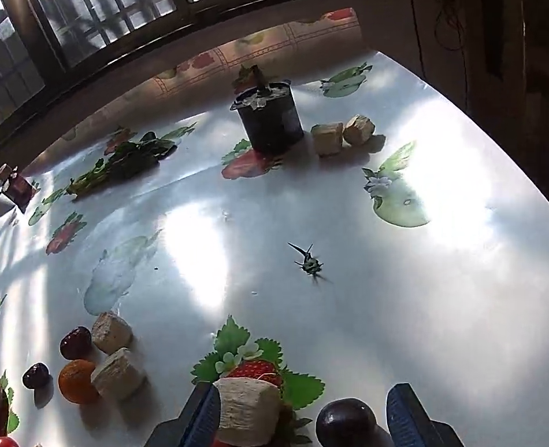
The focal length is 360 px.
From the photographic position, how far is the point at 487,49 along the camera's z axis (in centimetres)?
102.6

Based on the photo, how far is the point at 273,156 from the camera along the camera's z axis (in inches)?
14.16

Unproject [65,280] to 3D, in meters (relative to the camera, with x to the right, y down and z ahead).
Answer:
(-0.224, 0.049, 0.328)

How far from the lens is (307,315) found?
201 millimetres

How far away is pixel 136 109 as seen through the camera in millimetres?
625

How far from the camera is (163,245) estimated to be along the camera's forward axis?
0.30m

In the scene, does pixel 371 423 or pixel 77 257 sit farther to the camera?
pixel 77 257

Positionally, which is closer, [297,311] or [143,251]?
[297,311]

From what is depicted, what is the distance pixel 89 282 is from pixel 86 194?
223 millimetres

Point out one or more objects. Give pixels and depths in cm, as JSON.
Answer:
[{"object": "dark plum", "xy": [345, 424], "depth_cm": 12.8}, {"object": "beige chunk", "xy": [248, 413], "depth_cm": 13.7}, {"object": "black pot", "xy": [270, 120], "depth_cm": 34.4}]

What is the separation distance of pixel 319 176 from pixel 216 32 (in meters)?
1.04

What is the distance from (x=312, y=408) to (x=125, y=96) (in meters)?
0.65

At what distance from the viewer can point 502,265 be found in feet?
0.54

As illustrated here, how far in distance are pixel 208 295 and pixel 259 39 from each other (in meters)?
0.48

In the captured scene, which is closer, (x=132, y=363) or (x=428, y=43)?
(x=132, y=363)

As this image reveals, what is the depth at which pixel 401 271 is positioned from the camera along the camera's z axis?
202 mm

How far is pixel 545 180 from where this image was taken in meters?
1.00

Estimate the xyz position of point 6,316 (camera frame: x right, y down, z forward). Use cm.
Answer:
(-33.2, 9.1, 33.2)
